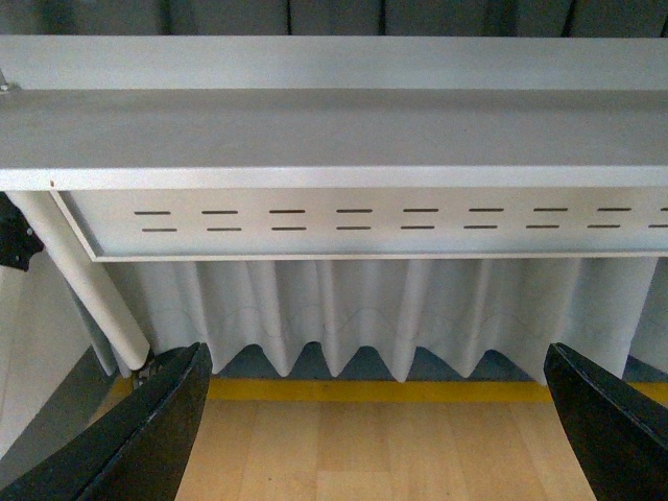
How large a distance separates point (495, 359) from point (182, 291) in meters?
0.627

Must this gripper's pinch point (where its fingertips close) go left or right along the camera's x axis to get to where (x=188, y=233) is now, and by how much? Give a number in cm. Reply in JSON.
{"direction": "left", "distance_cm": 19.5}

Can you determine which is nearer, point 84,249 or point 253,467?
point 84,249

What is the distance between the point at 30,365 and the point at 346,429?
20.42 inches

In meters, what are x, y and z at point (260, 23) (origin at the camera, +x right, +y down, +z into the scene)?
(-0.095, -0.302, 0.537)

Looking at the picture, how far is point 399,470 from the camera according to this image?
2.278ft

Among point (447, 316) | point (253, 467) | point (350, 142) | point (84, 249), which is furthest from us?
point (447, 316)

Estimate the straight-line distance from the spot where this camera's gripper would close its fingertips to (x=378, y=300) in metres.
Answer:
0.649

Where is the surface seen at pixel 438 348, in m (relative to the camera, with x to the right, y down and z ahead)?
(0.212, 0.184, 0.838)

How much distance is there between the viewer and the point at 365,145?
0.412 metres

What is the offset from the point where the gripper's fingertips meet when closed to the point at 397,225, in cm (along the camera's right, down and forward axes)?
(7.2, -6.0, 43.3)

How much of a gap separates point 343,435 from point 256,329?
253 mm

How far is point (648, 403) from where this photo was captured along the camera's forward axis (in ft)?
0.248

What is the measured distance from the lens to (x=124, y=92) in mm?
528

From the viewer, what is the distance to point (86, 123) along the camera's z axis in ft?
1.481

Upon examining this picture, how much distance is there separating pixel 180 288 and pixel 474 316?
1.755ft

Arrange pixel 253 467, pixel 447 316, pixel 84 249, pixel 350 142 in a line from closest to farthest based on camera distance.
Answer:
pixel 350 142 < pixel 84 249 < pixel 253 467 < pixel 447 316

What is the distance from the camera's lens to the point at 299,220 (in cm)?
52.0

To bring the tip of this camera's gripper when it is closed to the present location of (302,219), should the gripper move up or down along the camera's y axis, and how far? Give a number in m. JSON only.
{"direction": "up", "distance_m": 0.067}

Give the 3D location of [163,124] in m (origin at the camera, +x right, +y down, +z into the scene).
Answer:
(-0.186, -0.144, 0.452)

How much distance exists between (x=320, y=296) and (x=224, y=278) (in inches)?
7.06

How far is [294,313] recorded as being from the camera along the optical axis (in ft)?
2.514

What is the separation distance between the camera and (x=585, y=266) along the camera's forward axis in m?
0.721

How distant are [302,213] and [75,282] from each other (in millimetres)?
337

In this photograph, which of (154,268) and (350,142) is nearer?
(350,142)

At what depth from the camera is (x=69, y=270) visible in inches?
22.01
